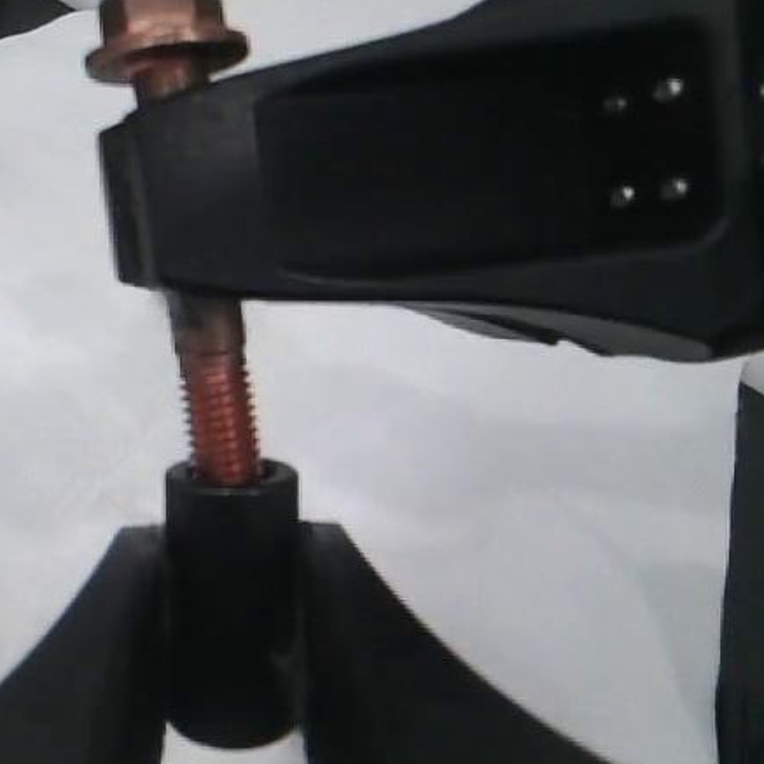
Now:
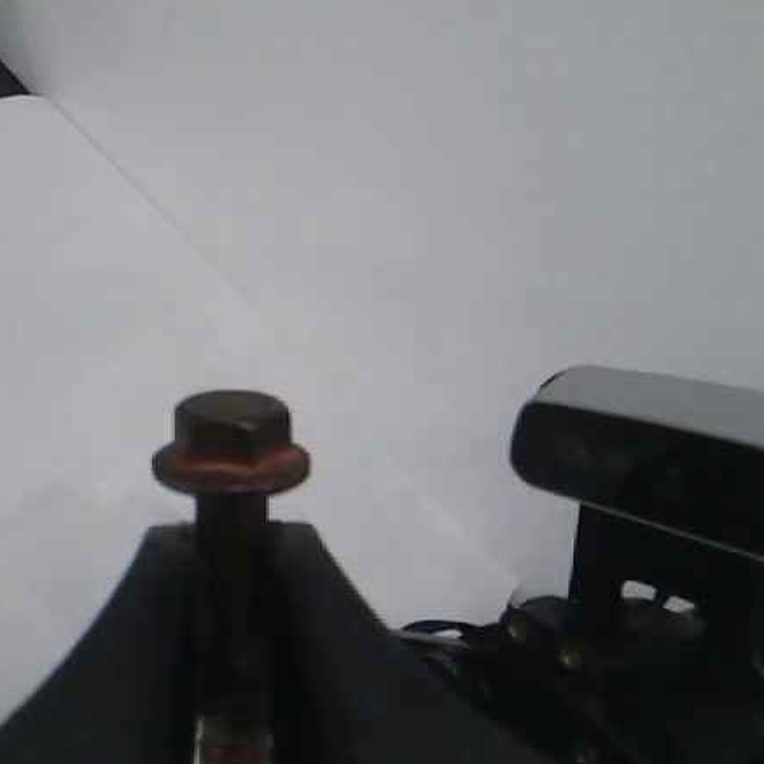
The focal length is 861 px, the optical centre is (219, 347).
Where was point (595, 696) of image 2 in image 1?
moved
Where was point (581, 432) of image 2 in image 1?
moved
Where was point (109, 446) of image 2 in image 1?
hidden
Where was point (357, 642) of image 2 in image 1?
on the gripper
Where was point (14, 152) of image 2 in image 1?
[73, 73]
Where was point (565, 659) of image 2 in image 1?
moved
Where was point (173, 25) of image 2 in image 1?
out of view
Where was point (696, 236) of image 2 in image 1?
out of view
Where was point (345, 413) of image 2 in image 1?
hidden
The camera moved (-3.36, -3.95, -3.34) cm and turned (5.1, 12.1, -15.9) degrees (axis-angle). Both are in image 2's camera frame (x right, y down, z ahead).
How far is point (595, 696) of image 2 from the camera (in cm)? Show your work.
Same point in image 1: it moved, so can't triangulate
Depth by eye ≈ 17.9 cm
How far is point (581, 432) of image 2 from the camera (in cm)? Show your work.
Same point in image 1: it moved, so can't triangulate
Depth by eye ≈ 20.0 cm
